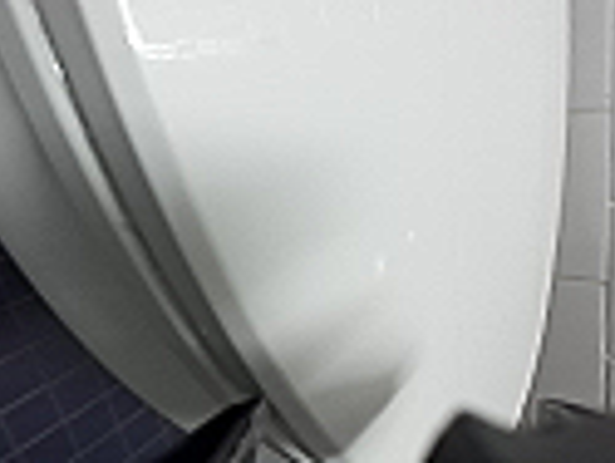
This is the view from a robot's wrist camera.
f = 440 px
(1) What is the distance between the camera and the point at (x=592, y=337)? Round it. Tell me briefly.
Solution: Roughly 42 cm.
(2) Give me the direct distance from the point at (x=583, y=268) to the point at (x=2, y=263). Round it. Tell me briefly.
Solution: ~58 cm
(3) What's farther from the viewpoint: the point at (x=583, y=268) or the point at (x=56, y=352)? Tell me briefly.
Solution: The point at (x=56, y=352) is deeper.
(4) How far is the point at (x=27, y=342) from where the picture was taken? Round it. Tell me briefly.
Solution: 48 cm from the camera.
